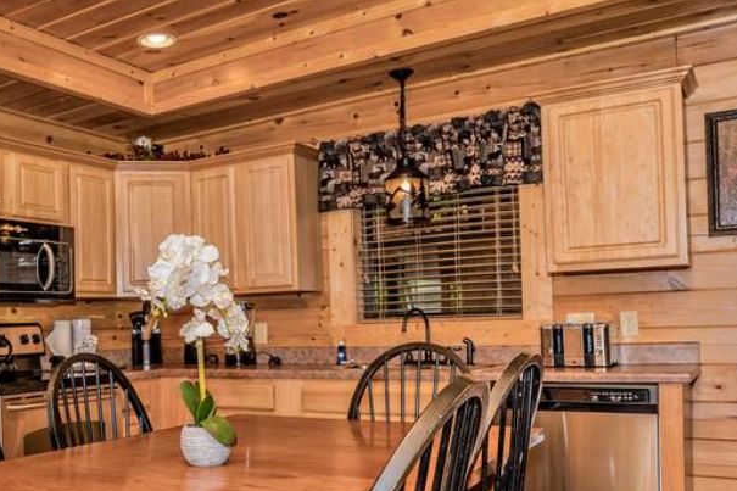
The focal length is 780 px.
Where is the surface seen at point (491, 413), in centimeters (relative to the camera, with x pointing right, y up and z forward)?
(20, -29, 133)

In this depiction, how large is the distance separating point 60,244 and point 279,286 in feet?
3.99

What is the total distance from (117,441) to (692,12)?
2992 millimetres

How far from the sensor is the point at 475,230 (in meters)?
4.19

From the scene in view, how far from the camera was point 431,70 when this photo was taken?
4157mm

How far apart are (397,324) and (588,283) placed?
99 centimetres

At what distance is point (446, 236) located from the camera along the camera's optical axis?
168 inches

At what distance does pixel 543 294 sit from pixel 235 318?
2.51m

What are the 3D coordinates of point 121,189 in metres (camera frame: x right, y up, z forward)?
(-1.45, 0.33, 4.46)

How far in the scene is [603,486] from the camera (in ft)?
10.5

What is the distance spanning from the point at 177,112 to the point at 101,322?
4.33 feet

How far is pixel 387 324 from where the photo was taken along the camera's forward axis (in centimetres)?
432

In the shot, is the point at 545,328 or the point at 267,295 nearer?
the point at 545,328

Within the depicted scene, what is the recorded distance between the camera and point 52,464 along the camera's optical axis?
1725 millimetres

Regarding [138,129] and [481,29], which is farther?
[138,129]

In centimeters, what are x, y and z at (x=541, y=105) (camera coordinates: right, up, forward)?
(77, 62, 387)

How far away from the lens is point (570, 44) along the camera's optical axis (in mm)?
3964

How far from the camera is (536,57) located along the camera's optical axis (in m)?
4.10

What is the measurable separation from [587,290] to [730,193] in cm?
69

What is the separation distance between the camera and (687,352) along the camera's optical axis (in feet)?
12.0
